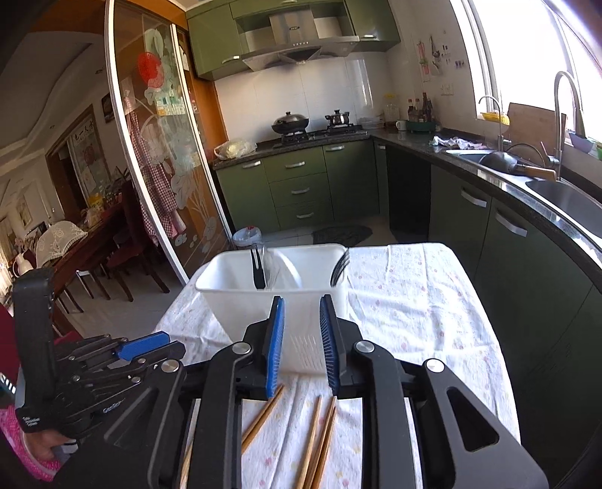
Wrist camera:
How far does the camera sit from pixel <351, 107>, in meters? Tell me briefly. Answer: Estimated at 1.91 m.
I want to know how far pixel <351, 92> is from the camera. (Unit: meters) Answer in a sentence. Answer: I'd say 1.82 m.
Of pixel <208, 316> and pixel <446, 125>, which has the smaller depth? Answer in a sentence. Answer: It looks like pixel <208, 316> is nearer.
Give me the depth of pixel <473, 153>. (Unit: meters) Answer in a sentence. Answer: It's about 0.73 m away.
